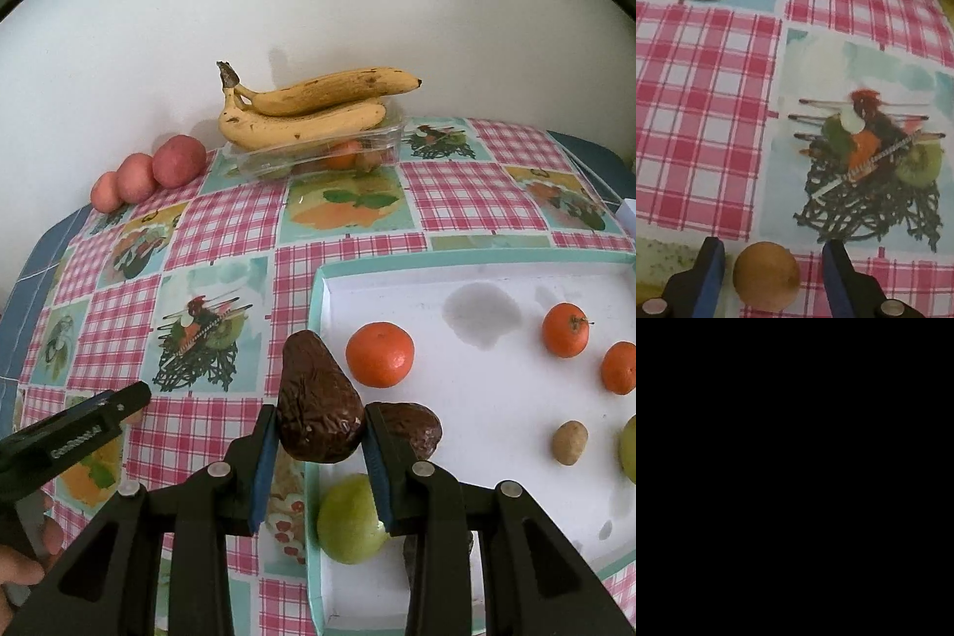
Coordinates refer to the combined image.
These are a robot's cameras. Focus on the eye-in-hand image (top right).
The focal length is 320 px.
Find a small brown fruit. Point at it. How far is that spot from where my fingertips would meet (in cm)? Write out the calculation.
Where the fingertips would meet: pixel (769, 245), depth ≈ 13.1 cm
Small brown fruit: pixel (766, 283), depth ≈ 10.8 cm
Forward = object depth - fingertip depth = 10.8 - 13.1 = -2.3 cm
Right of the fingertips ≈ -0.1 cm
Down from the fingertips ≈ 0.9 cm
Total distance = √(forward² + right² + down²) = √((-2.3)² + (-0.1)² + 0.9²) = 2.5 cm
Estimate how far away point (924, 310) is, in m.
0.131
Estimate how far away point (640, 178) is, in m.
0.131
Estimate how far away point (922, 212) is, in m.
0.150
